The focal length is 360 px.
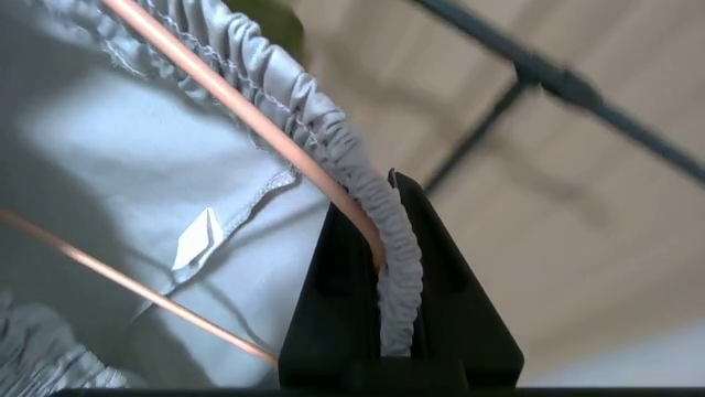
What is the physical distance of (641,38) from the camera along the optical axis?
0.553 meters

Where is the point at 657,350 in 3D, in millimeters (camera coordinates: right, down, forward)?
(752, 374, 868)

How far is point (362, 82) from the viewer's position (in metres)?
0.725

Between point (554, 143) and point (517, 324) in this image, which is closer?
point (554, 143)

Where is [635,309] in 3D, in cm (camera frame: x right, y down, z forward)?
(71.5, 28.1, 88.9)

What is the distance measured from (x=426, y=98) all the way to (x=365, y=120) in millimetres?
142

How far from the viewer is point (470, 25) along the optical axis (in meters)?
0.357

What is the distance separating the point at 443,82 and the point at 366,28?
17.7 cm

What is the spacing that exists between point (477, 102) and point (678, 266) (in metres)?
0.592

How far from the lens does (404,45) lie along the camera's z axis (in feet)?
2.157

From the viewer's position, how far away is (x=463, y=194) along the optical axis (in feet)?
2.914

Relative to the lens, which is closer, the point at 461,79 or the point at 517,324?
the point at 461,79

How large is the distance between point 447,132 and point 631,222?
451mm

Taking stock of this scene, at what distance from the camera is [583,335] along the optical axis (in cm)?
99.6

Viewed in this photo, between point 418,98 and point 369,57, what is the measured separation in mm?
127

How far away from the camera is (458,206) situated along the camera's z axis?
913 mm

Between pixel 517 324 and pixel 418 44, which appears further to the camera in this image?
pixel 517 324

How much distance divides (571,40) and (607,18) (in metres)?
0.053

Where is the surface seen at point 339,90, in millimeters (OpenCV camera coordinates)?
(-22, -223, 752)

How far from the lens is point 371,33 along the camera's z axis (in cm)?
65.7

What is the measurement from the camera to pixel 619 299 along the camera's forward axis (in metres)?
0.887
